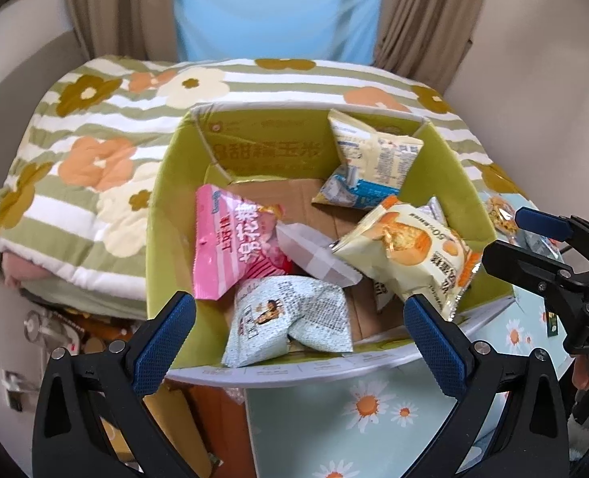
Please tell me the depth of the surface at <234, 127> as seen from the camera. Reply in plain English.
Its depth is about 0.254 m.
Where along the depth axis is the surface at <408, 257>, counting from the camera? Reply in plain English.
Approximately 0.176 m.
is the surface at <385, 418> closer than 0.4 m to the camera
Yes
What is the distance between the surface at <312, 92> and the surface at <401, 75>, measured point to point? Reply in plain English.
Close to 0.769 m.
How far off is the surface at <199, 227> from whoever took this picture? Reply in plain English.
It's 0.237 m away.
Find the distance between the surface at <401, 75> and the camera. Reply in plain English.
It's about 1.125 m away.
